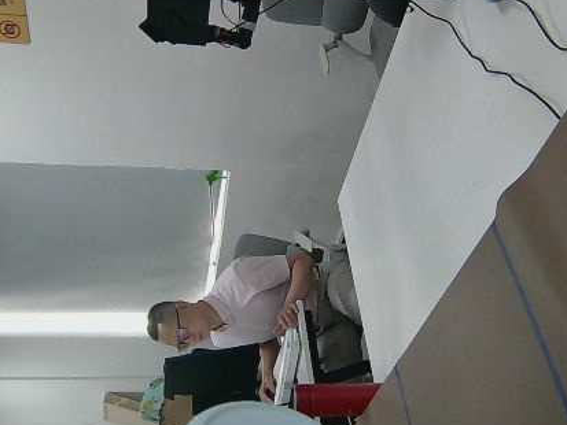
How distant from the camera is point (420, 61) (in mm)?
1267

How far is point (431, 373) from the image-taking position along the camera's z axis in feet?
3.147

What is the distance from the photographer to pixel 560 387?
66.1 cm

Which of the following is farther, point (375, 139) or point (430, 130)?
point (375, 139)

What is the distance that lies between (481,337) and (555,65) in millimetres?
372

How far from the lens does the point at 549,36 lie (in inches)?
33.53

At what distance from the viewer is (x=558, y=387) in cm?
66.6

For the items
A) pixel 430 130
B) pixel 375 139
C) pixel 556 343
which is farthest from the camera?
pixel 375 139

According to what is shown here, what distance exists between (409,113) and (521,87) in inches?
16.18

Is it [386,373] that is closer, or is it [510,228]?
[510,228]

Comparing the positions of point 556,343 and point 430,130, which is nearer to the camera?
point 556,343

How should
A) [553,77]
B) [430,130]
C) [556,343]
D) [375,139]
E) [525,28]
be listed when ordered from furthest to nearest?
[375,139], [430,130], [525,28], [553,77], [556,343]

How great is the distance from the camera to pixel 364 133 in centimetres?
160.6

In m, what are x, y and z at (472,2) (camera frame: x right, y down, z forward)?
(0.318, -0.355, 1.060)

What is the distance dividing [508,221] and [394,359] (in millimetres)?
693

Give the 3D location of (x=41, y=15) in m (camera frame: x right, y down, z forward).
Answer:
(-1.011, -0.825, 2.591)

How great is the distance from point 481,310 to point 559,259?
0.178 metres

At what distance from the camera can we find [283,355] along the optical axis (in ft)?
7.885

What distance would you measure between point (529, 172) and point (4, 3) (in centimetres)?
244.2

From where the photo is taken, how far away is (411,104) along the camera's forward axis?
51.62 inches

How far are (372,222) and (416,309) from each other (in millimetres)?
306

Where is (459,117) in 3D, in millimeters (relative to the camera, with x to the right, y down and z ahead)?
(305, -166, 1106)

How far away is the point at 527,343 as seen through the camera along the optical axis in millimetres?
718
